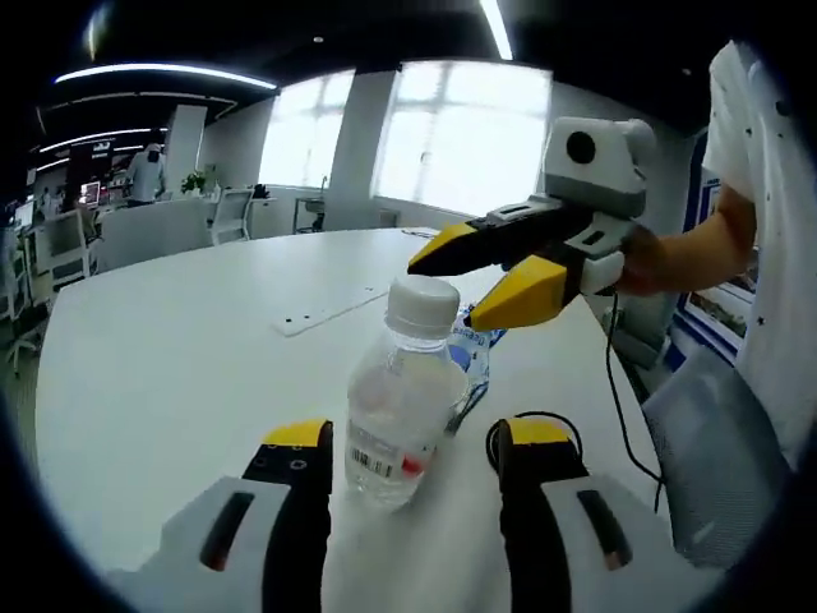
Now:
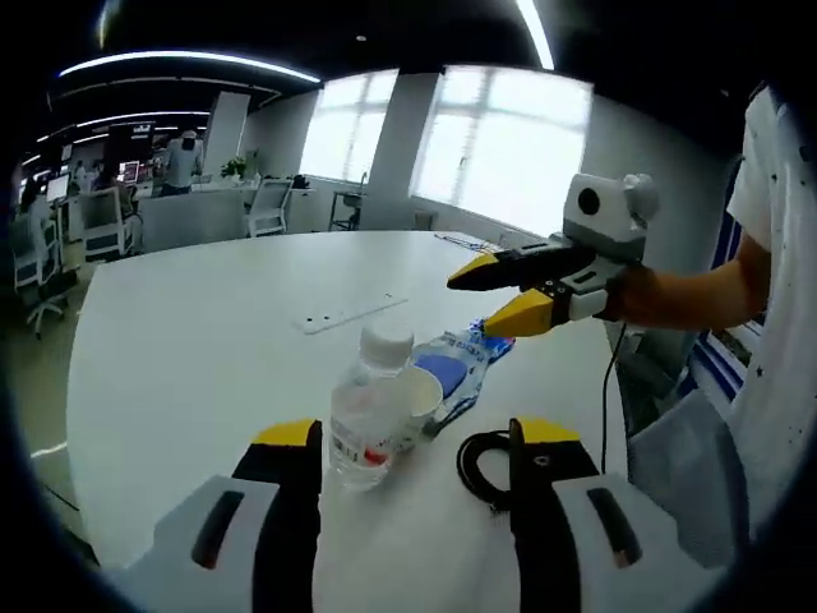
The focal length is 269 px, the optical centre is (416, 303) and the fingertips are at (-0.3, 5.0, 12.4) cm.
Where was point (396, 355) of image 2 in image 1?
[441, 319]
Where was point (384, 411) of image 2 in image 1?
[420, 403]
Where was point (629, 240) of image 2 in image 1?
[637, 192]
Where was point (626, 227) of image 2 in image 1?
[630, 177]
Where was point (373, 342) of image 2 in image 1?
[410, 301]
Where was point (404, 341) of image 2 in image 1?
[450, 298]
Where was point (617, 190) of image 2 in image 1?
[614, 134]
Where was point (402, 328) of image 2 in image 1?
[441, 283]
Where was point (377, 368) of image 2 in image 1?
[416, 338]
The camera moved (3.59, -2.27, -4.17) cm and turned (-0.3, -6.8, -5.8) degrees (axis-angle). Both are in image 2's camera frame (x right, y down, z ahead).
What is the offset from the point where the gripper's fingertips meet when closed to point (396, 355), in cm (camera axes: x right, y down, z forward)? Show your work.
Match in image 1: (441, 319)
Lens distortion: small
With the camera's turn undone = (441, 319) rotated by (0.3, 6.8, 5.8) degrees = (472, 322)
Shift in x = 472 - 396 = 76 px
Pixels from centre = 472 - 416 = 56 px
Depth = (focal length · move right - pixels from centre · move ahead) / shift = (269 · 3.59 - 56 · (-4.17)) / 76 = (965.71 - (-233.52)) / 76 = 1199.23 / 76 = 15.8 cm
Right of the camera = (x - centre x) · depth / focal length = (396 - 416) · 15.8 / 269 = -1.2 cm
Down from the camera = (y - centre y) · depth / focal length = (355 - 303) · 15.8 / 269 = 3.1 cm
Offset = (right, down, depth) - fingertips = (-1.2, 3.1, 15.8) - (-0.3, 5.0, 12.4) = (-0.9, -1.9, 3.4) cm
Between the fingers? no
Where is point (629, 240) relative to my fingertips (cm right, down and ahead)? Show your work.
Match in image 1: (637, 192)
Lens distortion: too large to triangulate
Depth by eye ≈ 15.8 cm
Right of the camera ≈ 16.9 cm
Down from the camera ≈ -4.9 cm
Offset = (right, down, depth) - fingertips = (16.9, -4.9, 15.8) - (-0.3, 5.0, 12.4) = (17.2, -9.9, 3.4) cm
Between the fingers? no
